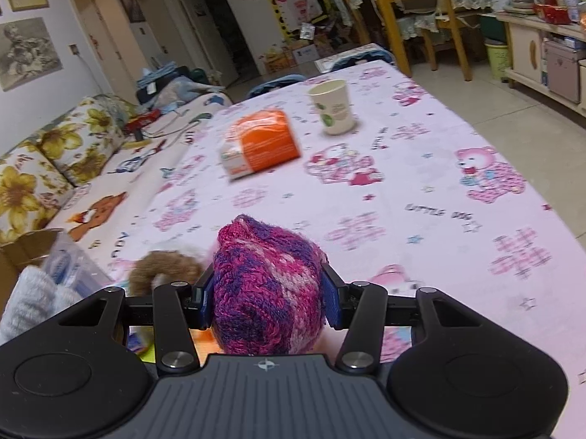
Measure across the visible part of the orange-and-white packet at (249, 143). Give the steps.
Real size ≈ 10.6 cm
Opposite edges: (219, 154), (290, 130)
Size in pixels = √((290 − 219)² + (154 − 130)²) = 75 px
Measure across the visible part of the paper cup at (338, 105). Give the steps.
Real size ≈ 4.6 cm
Opposite edges: (318, 113), (349, 102)
Size in pixels = √((349 − 318)² + (113 − 102)²) = 33 px
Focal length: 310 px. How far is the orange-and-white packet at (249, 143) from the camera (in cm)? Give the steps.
Distance from the camera = focal length × real size / size in pixels = 310 × 10.6 / 75 = 43.8 cm
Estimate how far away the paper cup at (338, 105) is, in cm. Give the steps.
Distance from the camera = focal length × real size / size in pixels = 310 × 4.6 / 33 = 43.2 cm
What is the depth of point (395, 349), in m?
0.15
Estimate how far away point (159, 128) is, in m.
1.44
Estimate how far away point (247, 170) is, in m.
0.42
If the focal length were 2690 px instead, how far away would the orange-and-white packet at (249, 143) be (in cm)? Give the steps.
Distance from the camera = focal length × real size / size in pixels = 2690 × 10.6 / 75 = 380.2 cm
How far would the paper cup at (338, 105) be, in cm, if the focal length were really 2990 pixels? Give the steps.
Distance from the camera = focal length × real size / size in pixels = 2990 × 4.6 / 33 = 416.8 cm
